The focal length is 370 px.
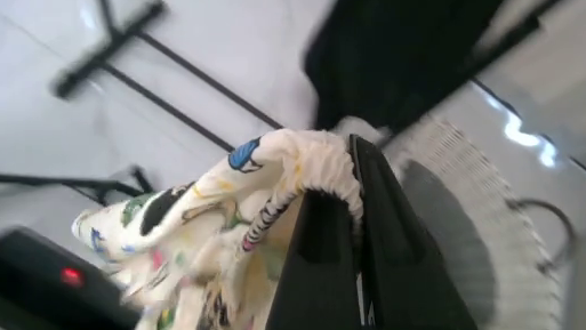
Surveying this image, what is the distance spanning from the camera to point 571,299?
1205 mm

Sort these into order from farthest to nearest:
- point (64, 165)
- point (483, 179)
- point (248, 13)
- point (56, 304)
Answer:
1. point (248, 13)
2. point (64, 165)
3. point (483, 179)
4. point (56, 304)

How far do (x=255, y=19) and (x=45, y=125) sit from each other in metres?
0.688

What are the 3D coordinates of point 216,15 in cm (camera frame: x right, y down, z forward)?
(-24.5, -48.3, 120.0)

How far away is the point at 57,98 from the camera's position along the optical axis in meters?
0.968

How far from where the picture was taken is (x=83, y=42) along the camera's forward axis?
1.040 metres

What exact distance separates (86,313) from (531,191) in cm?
143.7

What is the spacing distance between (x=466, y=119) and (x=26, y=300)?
1.377m

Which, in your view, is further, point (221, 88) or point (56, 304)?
point (221, 88)

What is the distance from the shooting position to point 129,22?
107.3 cm

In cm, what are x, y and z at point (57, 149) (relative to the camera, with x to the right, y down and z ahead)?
(-57.1, -3.9, 92.8)

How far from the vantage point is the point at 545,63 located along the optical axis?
4.027 feet

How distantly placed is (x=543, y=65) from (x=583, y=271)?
0.740m

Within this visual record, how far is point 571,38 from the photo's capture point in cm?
112.1

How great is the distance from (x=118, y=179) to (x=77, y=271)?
345 millimetres

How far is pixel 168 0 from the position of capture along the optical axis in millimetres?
1167

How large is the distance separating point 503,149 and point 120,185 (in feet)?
4.306

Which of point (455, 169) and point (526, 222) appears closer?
point (526, 222)

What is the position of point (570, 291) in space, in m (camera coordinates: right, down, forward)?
(0.968, 0.443, 1.225)

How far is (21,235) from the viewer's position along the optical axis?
632 millimetres

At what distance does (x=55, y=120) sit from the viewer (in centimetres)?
94.9

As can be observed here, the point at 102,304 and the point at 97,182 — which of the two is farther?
the point at 97,182

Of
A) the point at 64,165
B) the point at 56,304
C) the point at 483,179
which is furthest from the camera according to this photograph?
the point at 64,165
